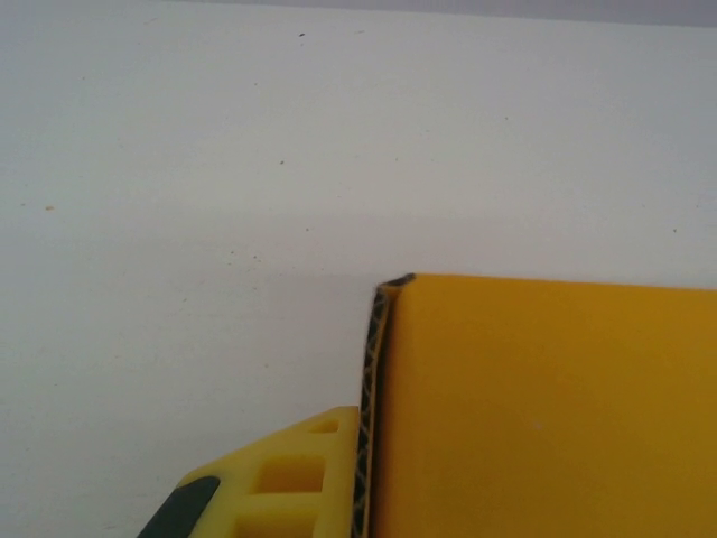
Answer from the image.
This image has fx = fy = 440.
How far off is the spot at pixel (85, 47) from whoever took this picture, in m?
0.286 m or so.

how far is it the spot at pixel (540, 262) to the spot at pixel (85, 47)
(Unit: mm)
It comes to 310 mm.

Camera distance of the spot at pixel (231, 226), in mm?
The spot at pixel (231, 226) sits about 197 mm away.

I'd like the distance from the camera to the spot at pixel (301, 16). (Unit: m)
Close to 0.338 m.

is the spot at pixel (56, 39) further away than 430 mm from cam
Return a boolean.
false

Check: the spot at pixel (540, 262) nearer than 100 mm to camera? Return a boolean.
false

